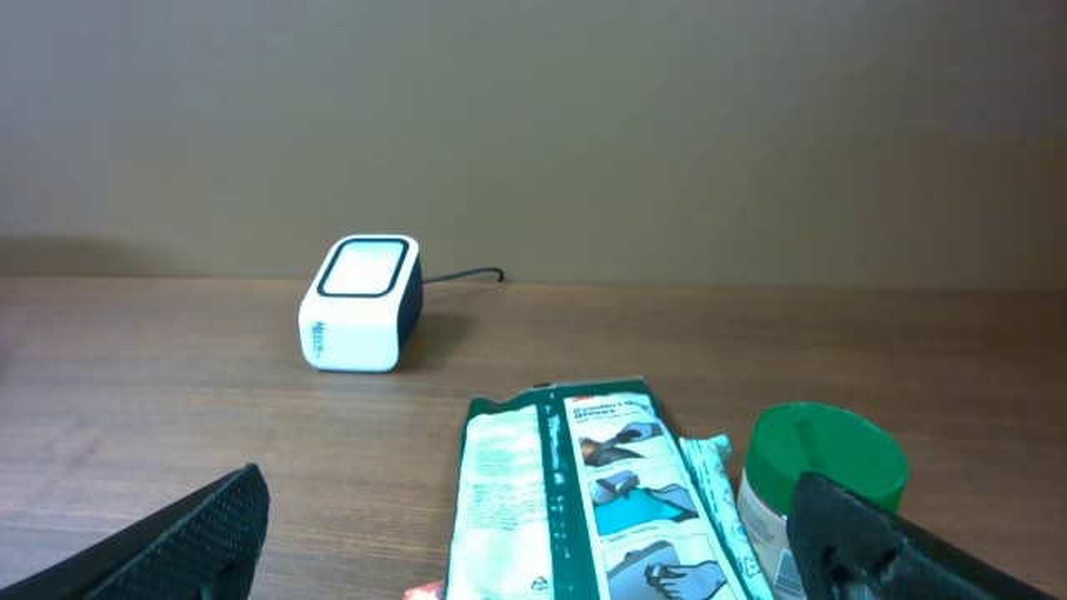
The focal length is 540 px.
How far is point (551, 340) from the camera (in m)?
0.513
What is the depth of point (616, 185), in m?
0.580
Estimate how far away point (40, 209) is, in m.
0.690
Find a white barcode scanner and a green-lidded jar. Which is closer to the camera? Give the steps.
White barcode scanner: at (360, 307), depth ≈ 45.9 cm
Green-lidded jar: at (812, 435), depth ≈ 25.8 cm
Depths: 25.8 < 45.9
Closer to the camera: green-lidded jar
